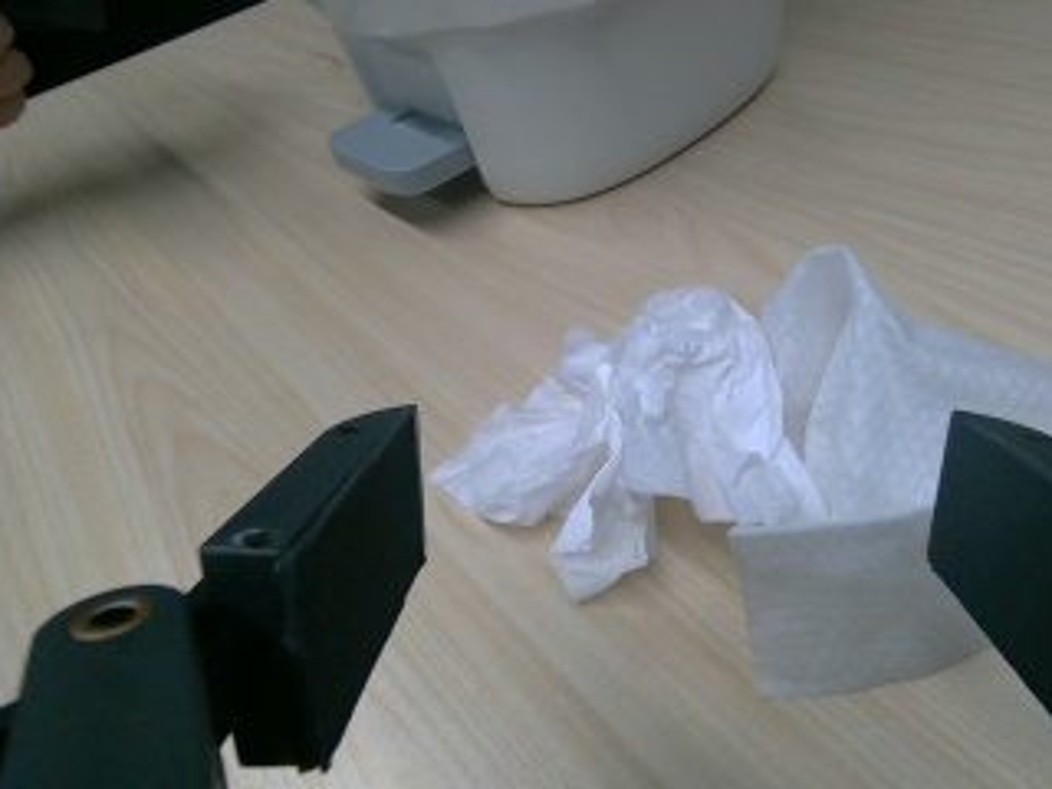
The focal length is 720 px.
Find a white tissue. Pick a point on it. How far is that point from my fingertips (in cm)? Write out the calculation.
Where the fingertips would meet: at (663, 435), depth ~ 11.2 cm
White tissue: at (770, 419), depth ~ 15.8 cm
Forward = object depth - fingertip depth = 15.8 - 11.2 = 4.6 cm
Right of the fingertips ~ 2.7 cm
Down from the fingertips ~ -0.1 cm
Total distance = sqrt(forward**2 + right**2 + down**2) = sqrt(4.6**2 + 2.7**2 + (-0.1)**2) = 5.3 cm
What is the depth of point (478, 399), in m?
0.227
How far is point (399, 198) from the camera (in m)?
0.323
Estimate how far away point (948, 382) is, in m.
0.149
